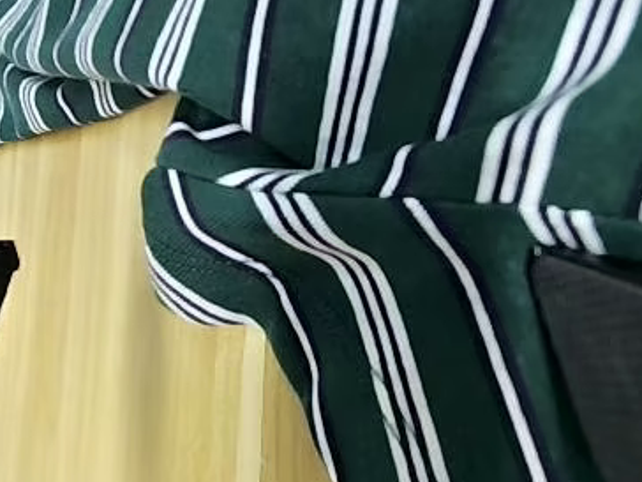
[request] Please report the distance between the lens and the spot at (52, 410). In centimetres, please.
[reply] 16.4
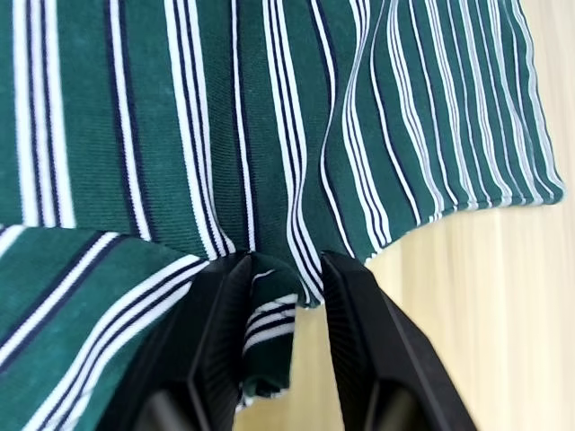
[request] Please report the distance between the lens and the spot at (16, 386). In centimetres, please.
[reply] 7.6
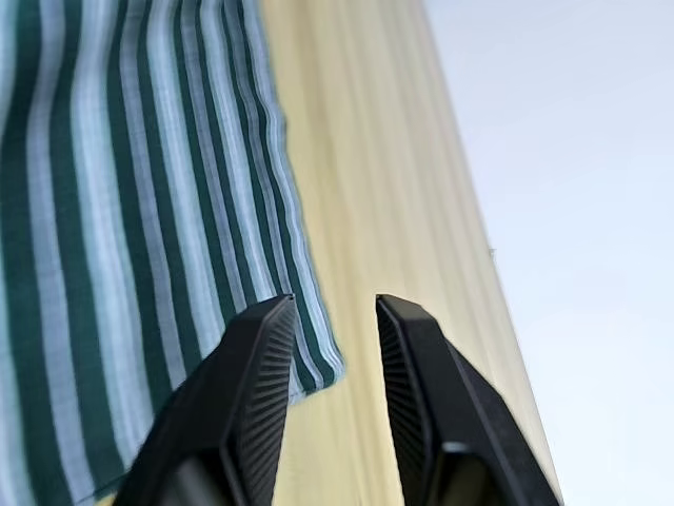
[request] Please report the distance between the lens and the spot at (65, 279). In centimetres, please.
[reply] 11.6
